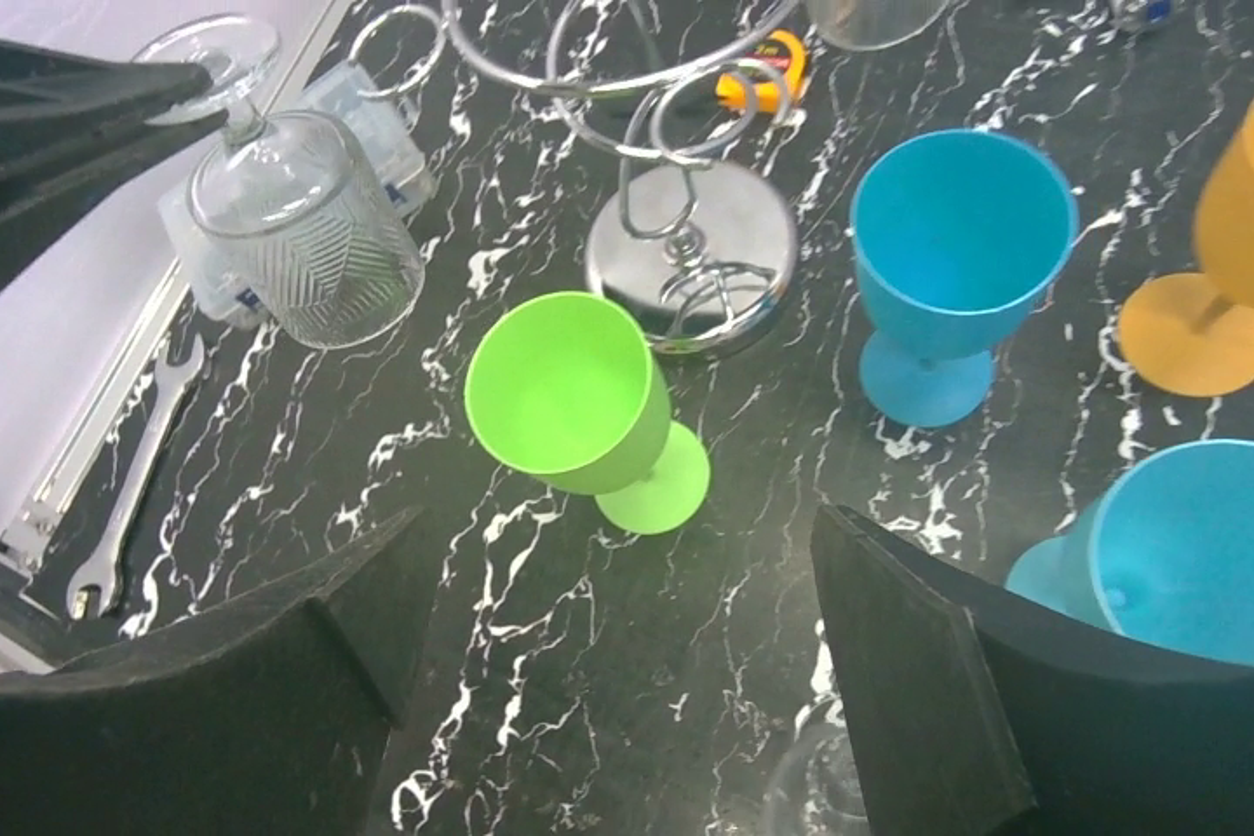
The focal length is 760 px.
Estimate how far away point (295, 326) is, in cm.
31.2
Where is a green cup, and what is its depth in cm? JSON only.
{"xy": [565, 387], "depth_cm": 38.7}
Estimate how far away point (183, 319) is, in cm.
61.4
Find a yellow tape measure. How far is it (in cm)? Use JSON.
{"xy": [779, 56], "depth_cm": 52.4}
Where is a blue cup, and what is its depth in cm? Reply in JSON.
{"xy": [964, 222], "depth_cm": 35.0}
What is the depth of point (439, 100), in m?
0.620
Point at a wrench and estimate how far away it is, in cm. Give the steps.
Position in the image: (98, 575)
Endpoints: (84, 617), (175, 366)
Span in pixels = √((175 − 84)² + (617 − 366)²) = 267 px
Physical span ≈ 19.7 cm
Distance = focal length × physical span ÷ span in pixels = 760 × 19.7 ÷ 267 = 56.1 cm
